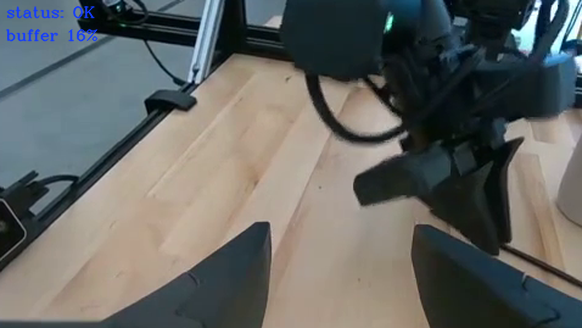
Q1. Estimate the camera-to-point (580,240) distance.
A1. About 328 millimetres.

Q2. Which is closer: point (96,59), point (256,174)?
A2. Point (256,174).

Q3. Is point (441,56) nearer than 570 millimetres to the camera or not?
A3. Yep.

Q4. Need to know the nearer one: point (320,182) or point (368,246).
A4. Point (368,246).

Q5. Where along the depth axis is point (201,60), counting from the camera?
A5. About 557 millimetres.

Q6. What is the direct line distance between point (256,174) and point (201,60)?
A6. About 237 millimetres.

